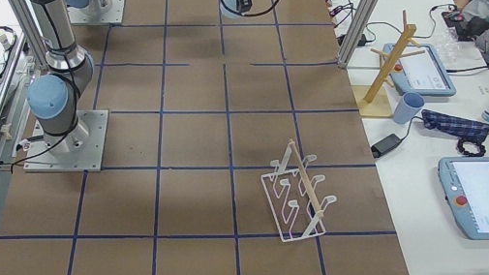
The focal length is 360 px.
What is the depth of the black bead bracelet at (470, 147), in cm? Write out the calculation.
Actual size ~ 9.5 cm
Endpoints: (456, 147), (483, 147)
Apparent size = 483 - 456 = 27 px
Depth = focal length * actual size / apparent size = 360 * 9.5 / 27 = 126.7 cm
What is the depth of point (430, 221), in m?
1.163
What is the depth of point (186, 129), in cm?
126.2
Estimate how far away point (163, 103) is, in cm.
132.1
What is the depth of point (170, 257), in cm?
103.4
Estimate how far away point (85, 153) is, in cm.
119.6
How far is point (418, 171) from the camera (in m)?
1.259
